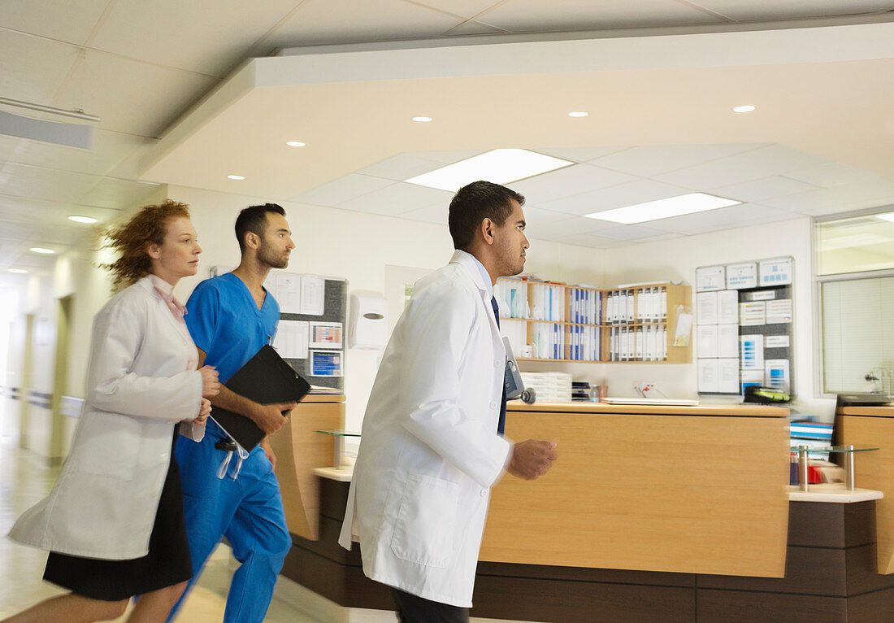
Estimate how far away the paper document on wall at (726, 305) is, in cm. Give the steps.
Edge pixels: (727, 290), (728, 324)
True span ≈ 30.9 cm
Span in pixels = sqrt((728 - 727)^2 + (324 - 290)^2) = 34 px
Focal length ≈ 780 px
Depth = focal length * true span / span in pixels = 780 * 30.9 / 34 = 708.9 cm
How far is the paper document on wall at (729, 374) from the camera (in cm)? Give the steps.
Edge pixels: (728, 358), (728, 393)
True span ≈ 31.7 cm
Span in pixels = 393 - 358 = 35 px
Depth = focal length * true span / span in pixels = 780 * 31.7 / 35 = 706.5 cm
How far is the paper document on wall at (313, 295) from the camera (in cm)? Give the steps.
Edge pixels: (313, 275), (312, 315)
True span ≈ 32.8 cm
Span in pixels = sqrt((313 - 312)^2 + (315 - 275)^2) = 40 px
Depth = focal length * true span / span in pixels = 780 * 32.8 / 40 = 639.6 cm
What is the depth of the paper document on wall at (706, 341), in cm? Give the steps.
Edge pixels: (707, 325), (707, 358)
True span ≈ 30.8 cm
Span in pixels = 358 - 325 = 33 px
Depth = focal length * true span / span in pixels = 780 * 30.8 / 33 = 728.0 cm
